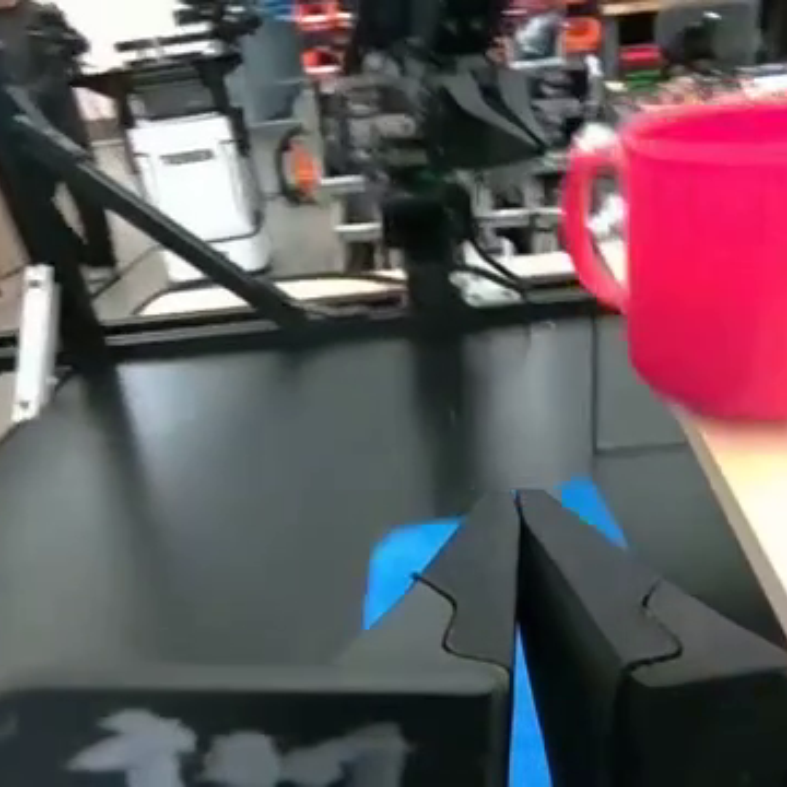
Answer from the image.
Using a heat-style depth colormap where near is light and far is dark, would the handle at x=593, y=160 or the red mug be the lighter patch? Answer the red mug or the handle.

The red mug.

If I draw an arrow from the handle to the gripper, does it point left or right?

Left.

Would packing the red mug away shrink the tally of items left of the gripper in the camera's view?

No.

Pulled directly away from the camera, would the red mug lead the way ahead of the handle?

No.

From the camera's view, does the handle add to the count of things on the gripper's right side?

Yes.

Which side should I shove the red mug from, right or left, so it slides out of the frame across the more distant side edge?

Right.

